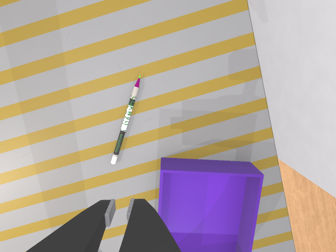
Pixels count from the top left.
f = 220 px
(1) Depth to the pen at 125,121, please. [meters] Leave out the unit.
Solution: 0.322
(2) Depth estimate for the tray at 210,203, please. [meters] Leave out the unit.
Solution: 0.358
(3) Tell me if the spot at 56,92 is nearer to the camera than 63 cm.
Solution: Yes.
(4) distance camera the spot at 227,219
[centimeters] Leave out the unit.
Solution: 36.5
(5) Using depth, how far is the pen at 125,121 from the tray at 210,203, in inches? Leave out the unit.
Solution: 7.5
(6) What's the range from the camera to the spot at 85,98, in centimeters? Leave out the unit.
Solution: 32.2
